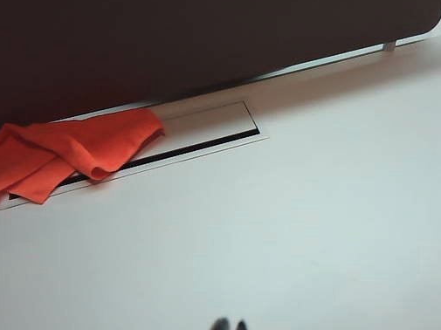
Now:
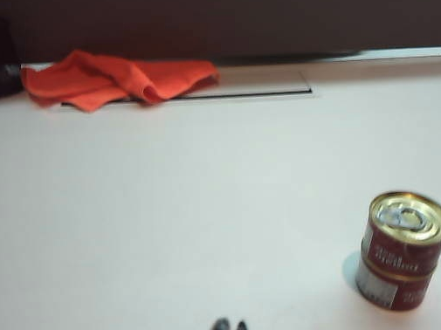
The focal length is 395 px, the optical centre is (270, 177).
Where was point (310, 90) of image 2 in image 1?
[257, 129]
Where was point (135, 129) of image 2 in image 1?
[93, 221]
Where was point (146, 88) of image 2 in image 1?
[93, 169]
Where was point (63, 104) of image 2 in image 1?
[11, 196]
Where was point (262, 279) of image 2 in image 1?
out of view
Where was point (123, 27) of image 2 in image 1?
[51, 93]
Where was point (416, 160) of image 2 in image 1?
[364, 217]
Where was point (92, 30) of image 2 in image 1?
[18, 103]
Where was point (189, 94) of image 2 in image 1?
[137, 156]
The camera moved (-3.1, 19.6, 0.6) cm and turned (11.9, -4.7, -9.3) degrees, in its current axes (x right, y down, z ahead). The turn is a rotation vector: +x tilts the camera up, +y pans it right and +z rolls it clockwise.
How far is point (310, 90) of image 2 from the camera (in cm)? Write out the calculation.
Same point in image 1: (257, 129)
Lens distortion: small
Corrected for the turn = (257, 129) rotated by (-11.9, 4.7, 9.3) degrees = (291, 212)
Disparity in y = 212 - 90 = 122 px
Pixels from centre = 212 - 177 = 35 px
Depth = (focal length * move down - pixels from centre * move ahead) / disparity = (395 * 19.6 - 35 * 0.6) / 122 = (7742 - 21) / 122 = 7721 / 122 = 63.3 cm
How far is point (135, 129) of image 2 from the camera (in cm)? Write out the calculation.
Same point in image 1: (93, 221)
Lens distortion: small
Corrected for the turn = (93, 221) rotated by (-11.9, 4.7, 9.3) degrees = (113, 277)
Disparity in y = 277 - 129 = 148 px
Pixels from centre = 277 - 177 = 100 px
Depth = (focal length * move down - pixels from centre * move ahead) / disparity = (395 * 19.6 - 100 * 0.6) / 148 = (7742 - 60) / 148 = 7682 / 148 = 51.9 cm
